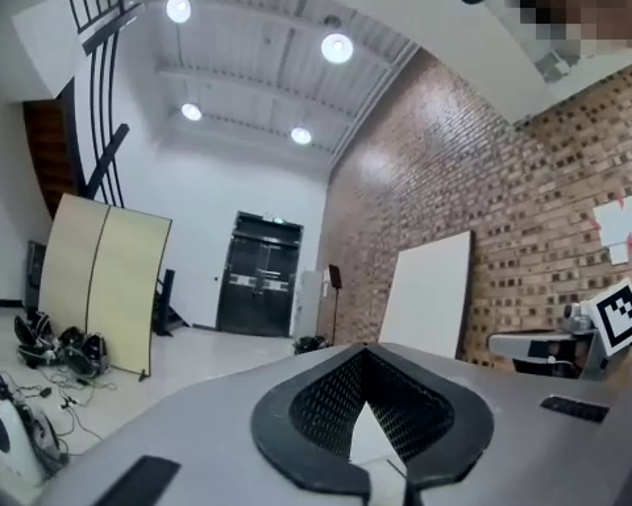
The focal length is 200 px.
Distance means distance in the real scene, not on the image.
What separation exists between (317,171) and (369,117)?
2.813 m

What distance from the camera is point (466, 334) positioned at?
1.115m

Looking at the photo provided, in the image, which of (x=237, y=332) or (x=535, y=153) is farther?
(x=237, y=332)

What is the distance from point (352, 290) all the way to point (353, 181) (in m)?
2.357

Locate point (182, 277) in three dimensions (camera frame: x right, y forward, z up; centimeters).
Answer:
(-348.7, 492.3, -63.4)

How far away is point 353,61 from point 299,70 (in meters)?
1.303

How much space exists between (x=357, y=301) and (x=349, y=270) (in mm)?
650

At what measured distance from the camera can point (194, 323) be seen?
484.4cm

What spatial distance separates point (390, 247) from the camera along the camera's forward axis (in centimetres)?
230.8

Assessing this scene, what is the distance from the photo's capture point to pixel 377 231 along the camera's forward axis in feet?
8.882

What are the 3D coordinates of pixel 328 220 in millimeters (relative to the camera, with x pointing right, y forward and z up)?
(332, 5485, 895)

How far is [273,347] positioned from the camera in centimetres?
433.0

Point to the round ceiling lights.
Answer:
(339, 46)

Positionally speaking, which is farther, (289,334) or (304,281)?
(289,334)

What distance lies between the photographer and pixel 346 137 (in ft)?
16.621

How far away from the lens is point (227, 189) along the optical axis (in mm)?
5596

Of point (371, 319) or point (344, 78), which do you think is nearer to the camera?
point (371, 319)

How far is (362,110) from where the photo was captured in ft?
13.292
